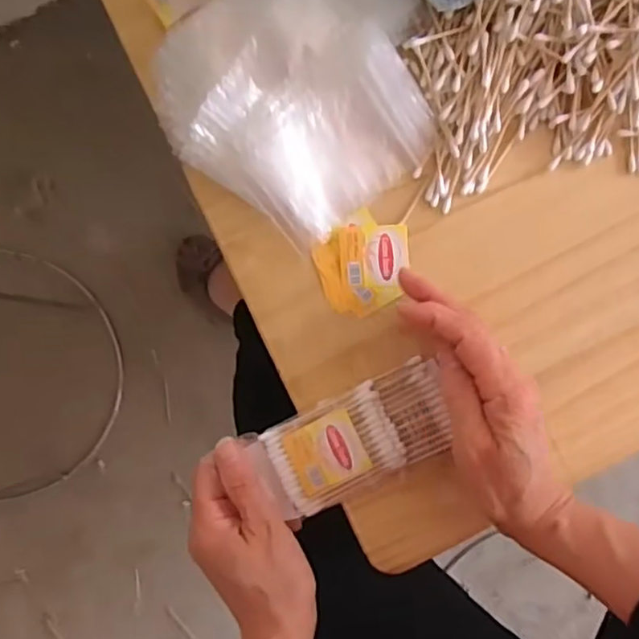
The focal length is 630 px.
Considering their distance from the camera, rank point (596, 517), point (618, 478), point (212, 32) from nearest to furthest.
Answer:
point (596, 517)
point (212, 32)
point (618, 478)

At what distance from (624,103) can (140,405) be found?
2.360 ft

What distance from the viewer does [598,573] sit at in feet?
0.98

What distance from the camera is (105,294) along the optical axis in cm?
89.4

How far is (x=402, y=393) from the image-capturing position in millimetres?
388

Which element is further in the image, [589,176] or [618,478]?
[618,478]

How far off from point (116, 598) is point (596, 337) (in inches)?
29.84

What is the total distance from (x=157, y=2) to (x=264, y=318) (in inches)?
7.87

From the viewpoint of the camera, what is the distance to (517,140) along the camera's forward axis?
0.40m

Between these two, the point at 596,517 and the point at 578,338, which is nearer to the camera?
the point at 596,517

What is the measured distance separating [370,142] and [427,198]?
0.162 ft

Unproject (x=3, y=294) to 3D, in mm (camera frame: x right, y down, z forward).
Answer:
(-407, -31, 879)

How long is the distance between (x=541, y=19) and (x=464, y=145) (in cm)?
9.2

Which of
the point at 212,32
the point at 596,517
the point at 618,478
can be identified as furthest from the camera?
the point at 618,478

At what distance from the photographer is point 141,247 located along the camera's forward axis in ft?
2.91

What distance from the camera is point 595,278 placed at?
392mm

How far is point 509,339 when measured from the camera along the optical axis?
0.39 metres

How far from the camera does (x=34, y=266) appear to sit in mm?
888

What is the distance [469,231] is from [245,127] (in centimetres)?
15.0

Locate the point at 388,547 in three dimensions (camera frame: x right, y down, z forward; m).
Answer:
(0.044, 0.142, 0.383)

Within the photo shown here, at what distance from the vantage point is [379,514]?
0.38 meters

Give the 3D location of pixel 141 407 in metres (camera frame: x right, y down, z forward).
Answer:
(-0.239, 0.123, 0.896)
